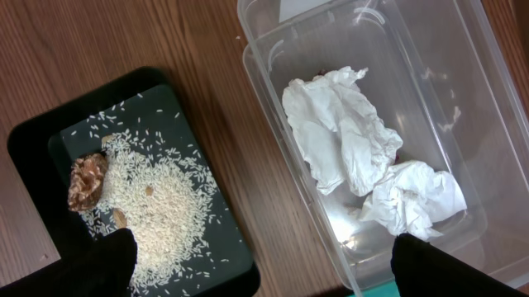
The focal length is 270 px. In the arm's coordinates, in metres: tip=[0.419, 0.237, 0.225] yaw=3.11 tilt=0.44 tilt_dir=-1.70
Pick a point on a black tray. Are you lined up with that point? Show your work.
Black tray: pixel (45, 148)
Where the gripper would land: (256, 173)
Offset right in the picture: about -0.248 m
Offset up in the picture: about 0.027 m
Picture right, in the arm's axes = (cos(yaw), sin(yaw)) = (cos(3.11), sin(3.11)) = (-1.000, 0.032)
Picture up, in the arm's axes = (-sin(yaw), cos(yaw)) = (-0.032, -1.000)
Move = offset right * picture right + offset up * picture up = -0.248 * (-1.000, 0.032) + 0.027 * (-0.032, -1.000) = (0.247, -0.035) m
New position = tip + move = (0.419, 0.237) + (0.247, -0.035) = (0.666, 0.202) m
Distance to move = sqrt(0.247^2 + (-0.035)^2) = 0.249 m
Lined up (within 0.02 m)? 0.249 >= 0.02, so no
